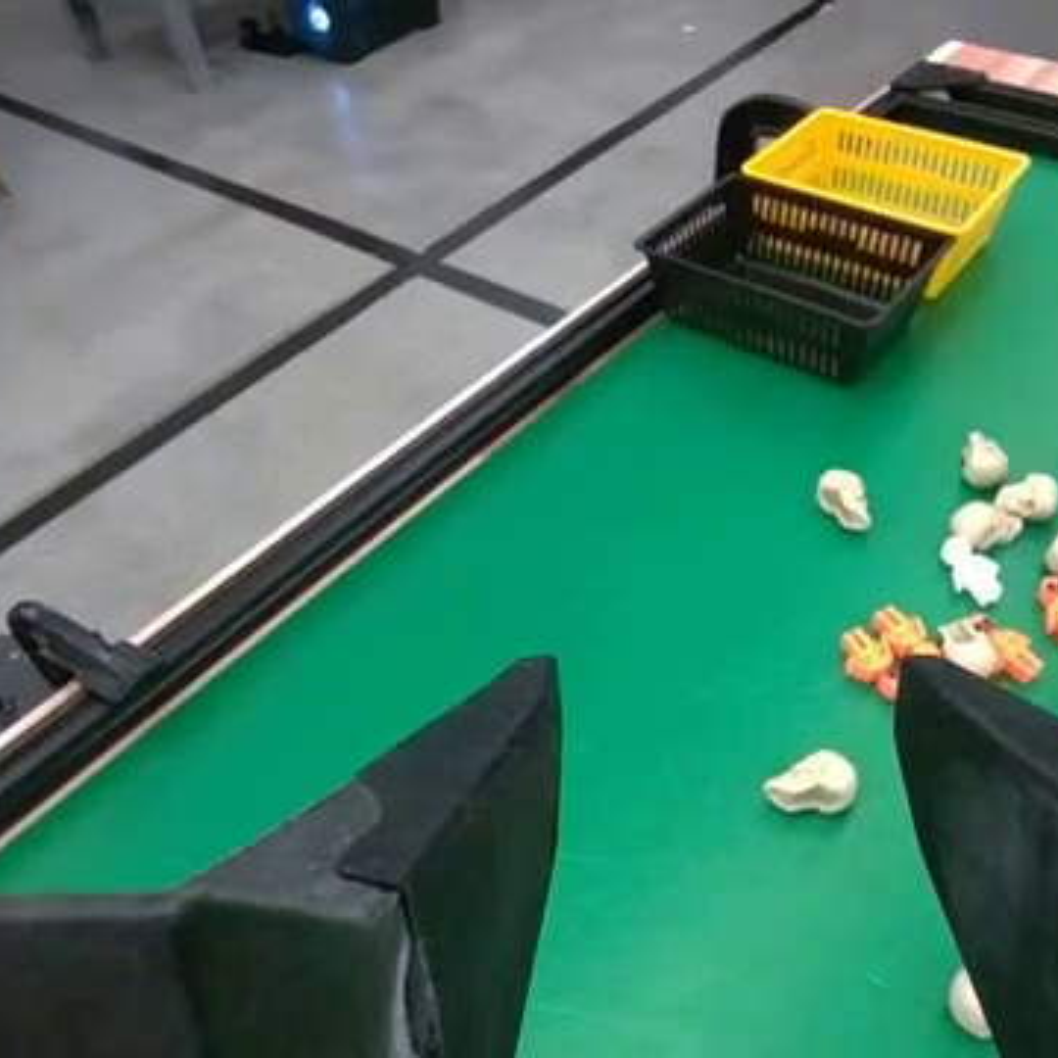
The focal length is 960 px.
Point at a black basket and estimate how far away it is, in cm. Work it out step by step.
Location: (844, 280)
Opposite edges: (651, 232), (909, 314)
Size in pixels = sqrt((909 - 651)**2 + (314 - 232)**2) = 271 px
Real size ~ 15.4 cm
Distance = focal length * real size / size in pixels = 960 * 15.4 / 271 = 54.6 cm
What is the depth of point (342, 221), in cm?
219.8
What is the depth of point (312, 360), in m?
1.836
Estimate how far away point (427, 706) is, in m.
0.388
